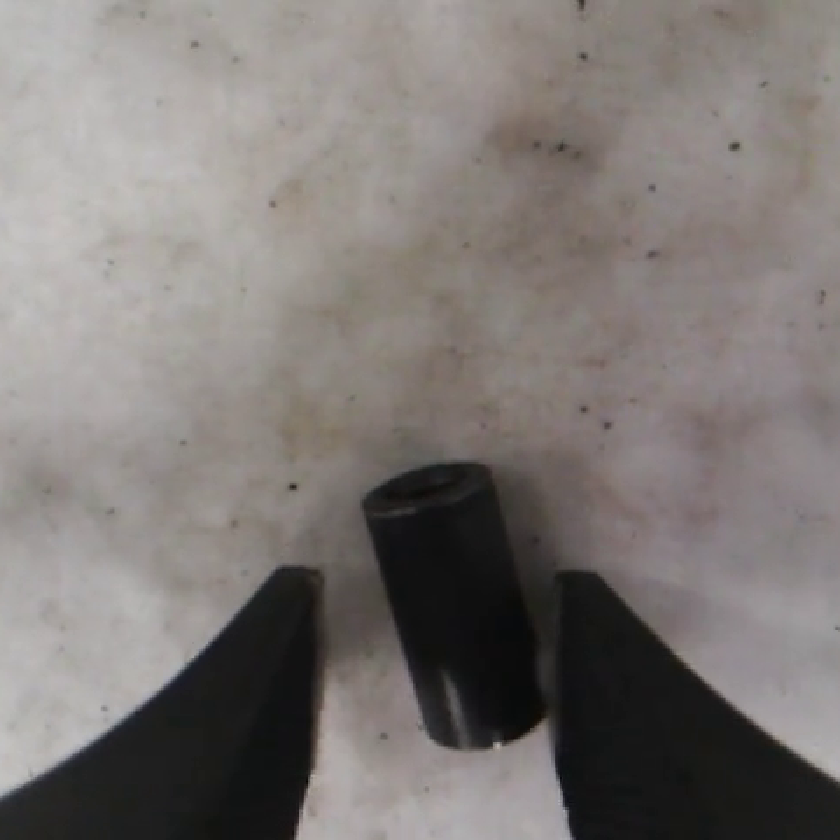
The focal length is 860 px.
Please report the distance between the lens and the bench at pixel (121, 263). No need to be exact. about 118 millimeters
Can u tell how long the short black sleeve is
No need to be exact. about 36 millimeters
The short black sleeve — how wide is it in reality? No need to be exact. about 18 millimeters
